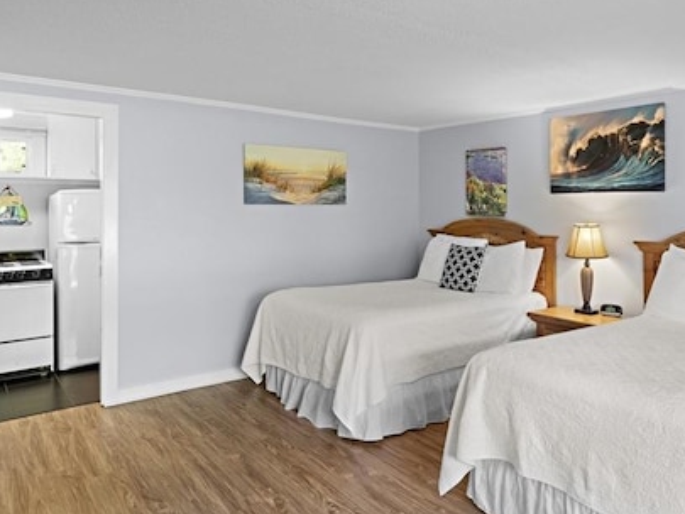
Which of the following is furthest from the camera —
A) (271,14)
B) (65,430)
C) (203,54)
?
(65,430)

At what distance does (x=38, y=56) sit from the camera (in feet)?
11.2

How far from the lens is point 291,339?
418 cm

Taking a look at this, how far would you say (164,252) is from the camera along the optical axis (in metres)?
4.50

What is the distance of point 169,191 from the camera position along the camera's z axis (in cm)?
450

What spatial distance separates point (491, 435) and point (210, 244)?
114 inches

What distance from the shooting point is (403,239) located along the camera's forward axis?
231 inches

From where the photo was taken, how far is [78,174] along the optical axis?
499 cm

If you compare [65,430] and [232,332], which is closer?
[65,430]

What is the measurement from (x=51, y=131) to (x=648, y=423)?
480 centimetres

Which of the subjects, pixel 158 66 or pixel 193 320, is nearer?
pixel 158 66

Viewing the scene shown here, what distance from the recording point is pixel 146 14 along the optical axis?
8.62 ft

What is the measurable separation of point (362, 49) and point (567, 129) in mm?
2142

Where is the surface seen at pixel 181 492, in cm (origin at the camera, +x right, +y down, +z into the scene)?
(-78, 116, 297)

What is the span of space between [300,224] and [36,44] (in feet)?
8.07

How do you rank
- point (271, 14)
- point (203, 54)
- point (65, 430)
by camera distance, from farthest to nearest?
point (65, 430) > point (203, 54) > point (271, 14)

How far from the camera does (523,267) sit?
4476 millimetres

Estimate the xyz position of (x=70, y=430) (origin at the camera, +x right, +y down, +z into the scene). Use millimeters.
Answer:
(-1699, 1094, 3871)

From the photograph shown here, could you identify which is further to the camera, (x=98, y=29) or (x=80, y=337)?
(x=80, y=337)

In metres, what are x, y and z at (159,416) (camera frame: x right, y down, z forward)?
(-1.21, 1.07, 4.05)

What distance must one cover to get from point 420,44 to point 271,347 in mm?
2484

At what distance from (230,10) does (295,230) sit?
2725 mm

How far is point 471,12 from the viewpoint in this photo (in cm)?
246
